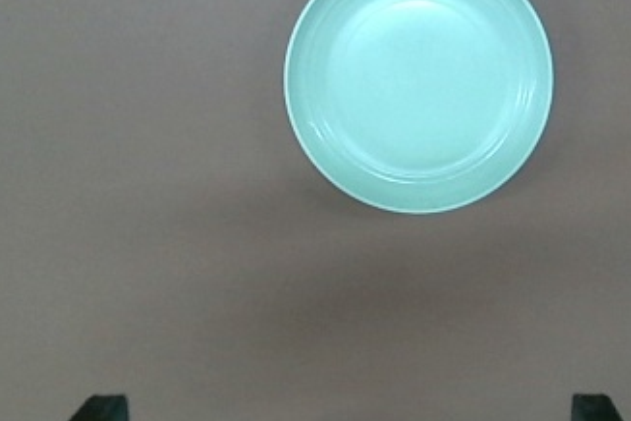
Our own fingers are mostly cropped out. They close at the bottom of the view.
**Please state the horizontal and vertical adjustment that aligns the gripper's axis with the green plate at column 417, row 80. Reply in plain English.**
Move the gripper 0.023 m to the right and 0.063 m up.

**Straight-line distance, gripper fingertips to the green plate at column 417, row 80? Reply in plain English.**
Distance from the fingertips to the green plate: 0.417 m.

